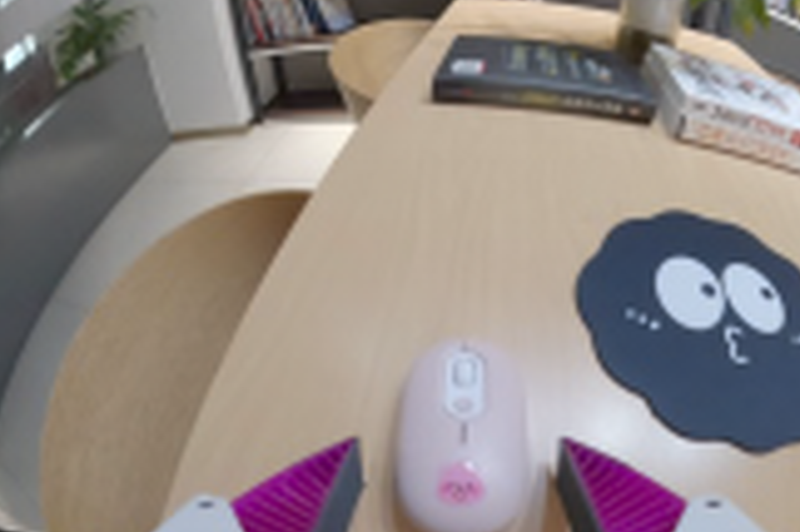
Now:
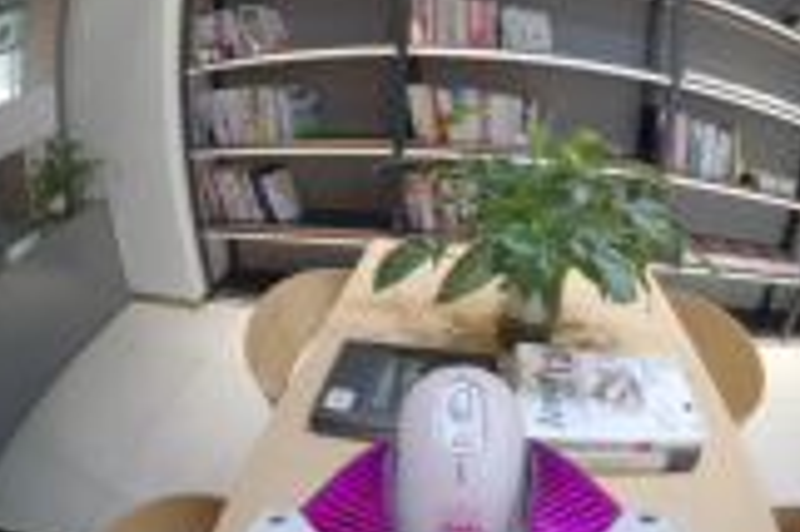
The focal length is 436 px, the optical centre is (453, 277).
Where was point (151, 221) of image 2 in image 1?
[192, 53]
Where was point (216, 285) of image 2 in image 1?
[263, 109]
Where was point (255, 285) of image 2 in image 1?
[306, 101]
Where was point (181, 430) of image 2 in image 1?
hidden
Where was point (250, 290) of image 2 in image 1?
[301, 107]
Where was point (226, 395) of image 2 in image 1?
hidden
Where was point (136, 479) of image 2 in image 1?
hidden
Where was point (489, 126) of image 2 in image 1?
out of view
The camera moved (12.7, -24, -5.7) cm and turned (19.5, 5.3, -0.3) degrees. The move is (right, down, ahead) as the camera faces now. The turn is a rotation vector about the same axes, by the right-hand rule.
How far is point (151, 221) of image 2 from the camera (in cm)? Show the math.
Match in image 1: (192, 53)
Lens distortion: too large to triangulate
Depth by eye: about 192.6 cm
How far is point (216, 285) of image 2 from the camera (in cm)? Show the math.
Match in image 1: (263, 109)
Lens distortion: too large to triangulate
Depth by eye: about 230.0 cm
